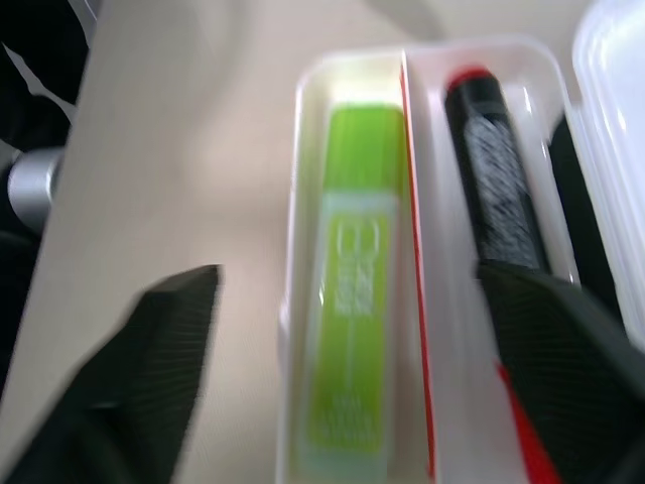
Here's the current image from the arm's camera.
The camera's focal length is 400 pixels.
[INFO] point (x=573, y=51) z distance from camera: 12 cm
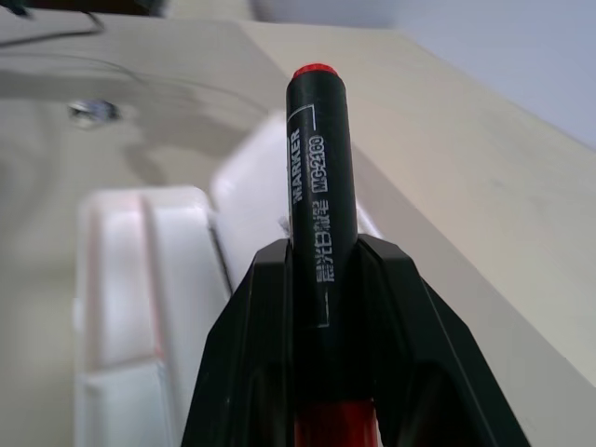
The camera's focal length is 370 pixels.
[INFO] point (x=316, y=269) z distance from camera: 8 cm
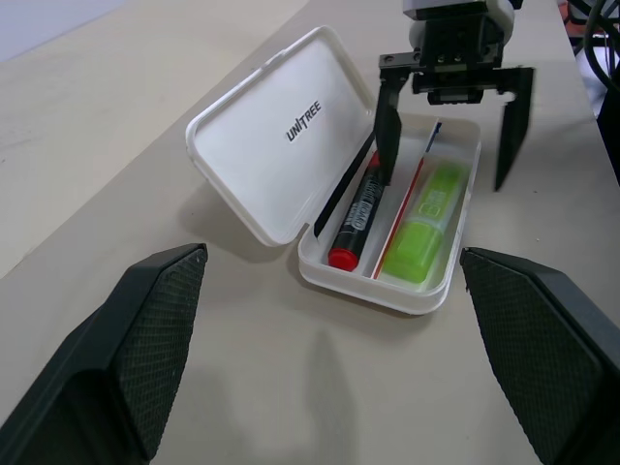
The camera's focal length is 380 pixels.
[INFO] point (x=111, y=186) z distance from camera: 33 cm
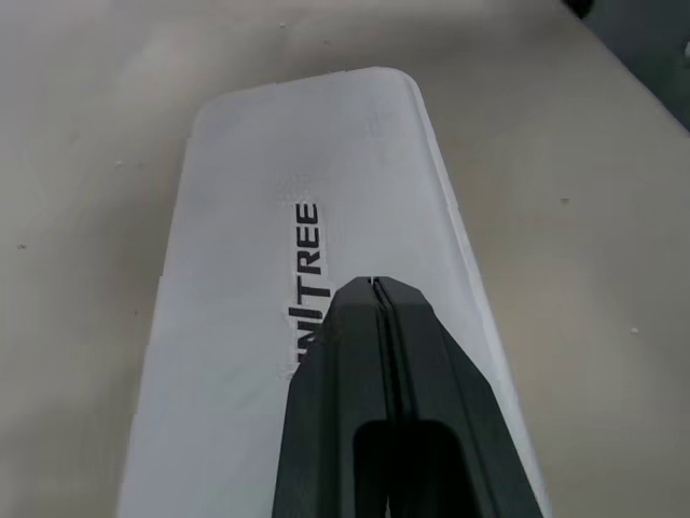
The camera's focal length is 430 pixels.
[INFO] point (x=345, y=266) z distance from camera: 12 cm
